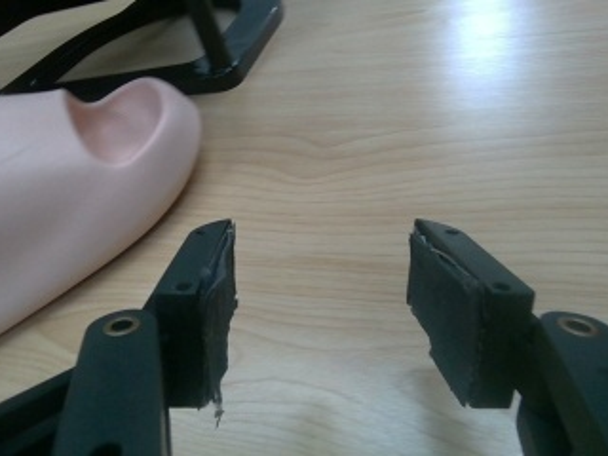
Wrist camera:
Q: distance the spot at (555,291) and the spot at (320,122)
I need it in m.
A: 0.147 m
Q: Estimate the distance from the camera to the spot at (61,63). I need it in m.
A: 0.412 m
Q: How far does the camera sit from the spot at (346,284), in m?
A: 0.157 m
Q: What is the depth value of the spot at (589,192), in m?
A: 0.161 m
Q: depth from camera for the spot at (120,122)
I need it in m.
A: 0.219 m
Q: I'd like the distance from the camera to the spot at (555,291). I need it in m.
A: 0.138 m
